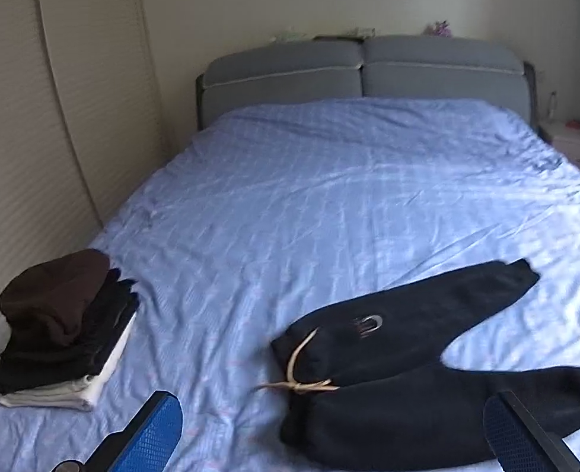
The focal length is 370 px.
depth at the grey headboard at (367, 69) - 1.77 metres
black pants in frame - Y
depth reading for the blue bedspread at (337, 196) - 0.99 metres
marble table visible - N
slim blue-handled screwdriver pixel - No slim blue-handled screwdriver in view
point (66, 88) camera depth - 1.51 metres
point (313, 58) z distance from camera - 1.82 metres
